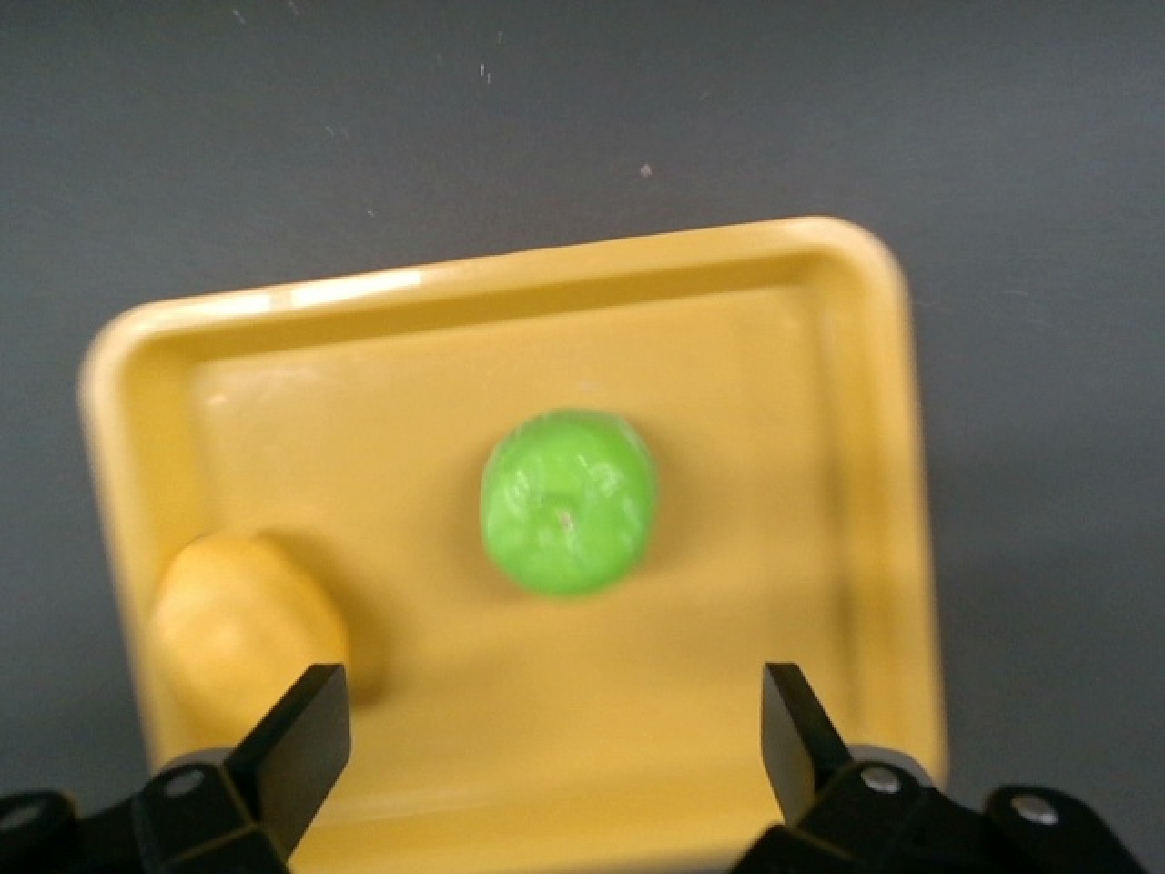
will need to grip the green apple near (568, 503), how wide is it about 6.3 cm
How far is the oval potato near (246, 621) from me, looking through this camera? about 27.2 cm
